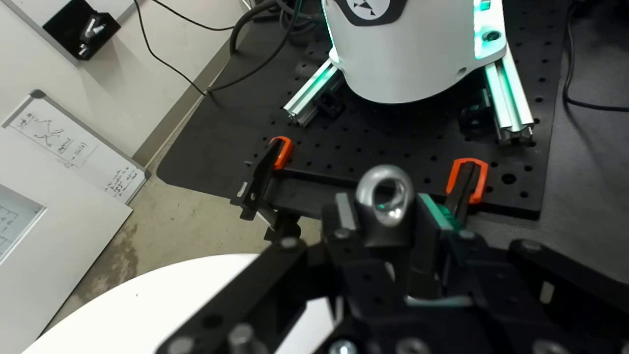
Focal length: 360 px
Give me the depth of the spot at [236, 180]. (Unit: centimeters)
I'd say 44.3 centimeters.
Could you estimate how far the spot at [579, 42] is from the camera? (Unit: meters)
Maybe 0.370 meters.
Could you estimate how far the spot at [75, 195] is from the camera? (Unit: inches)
55.4 inches from the camera.
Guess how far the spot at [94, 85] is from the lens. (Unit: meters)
Close to 1.441 meters.
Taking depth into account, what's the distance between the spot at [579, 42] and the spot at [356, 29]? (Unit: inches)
It's about 9.5 inches.
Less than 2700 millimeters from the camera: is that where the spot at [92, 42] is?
Yep
